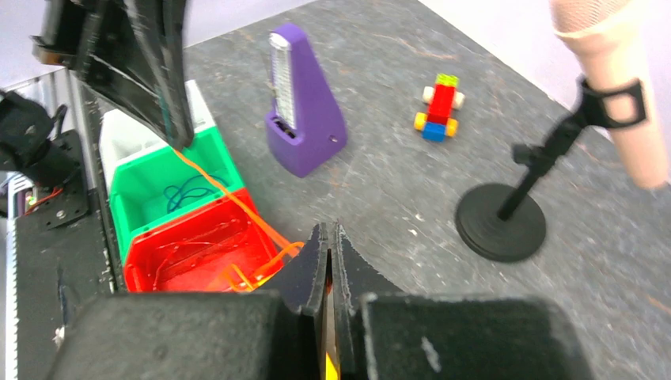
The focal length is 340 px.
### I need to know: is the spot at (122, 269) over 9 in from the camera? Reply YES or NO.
YES

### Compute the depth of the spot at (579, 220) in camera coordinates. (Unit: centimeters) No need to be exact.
46

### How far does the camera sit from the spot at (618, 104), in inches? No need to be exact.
10

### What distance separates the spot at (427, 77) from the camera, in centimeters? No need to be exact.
63

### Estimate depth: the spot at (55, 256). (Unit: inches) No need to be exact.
19

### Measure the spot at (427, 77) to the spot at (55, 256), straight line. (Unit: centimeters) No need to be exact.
65

